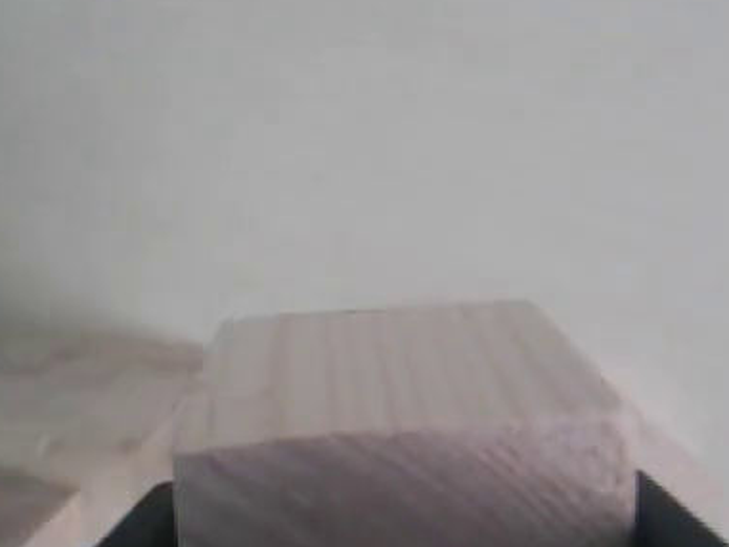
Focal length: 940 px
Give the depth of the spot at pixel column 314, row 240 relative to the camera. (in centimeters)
Approximately 25.8 centimeters.
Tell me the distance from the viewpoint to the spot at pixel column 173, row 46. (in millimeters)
Approximately 250 millimeters.
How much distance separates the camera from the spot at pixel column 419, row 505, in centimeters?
Approximately 9.5 centimeters.
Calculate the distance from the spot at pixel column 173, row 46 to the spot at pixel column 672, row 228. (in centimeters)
Approximately 14.0 centimeters.
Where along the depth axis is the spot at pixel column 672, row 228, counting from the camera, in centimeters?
Approximately 24.8 centimeters.
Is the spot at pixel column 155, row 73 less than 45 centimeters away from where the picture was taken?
Yes.
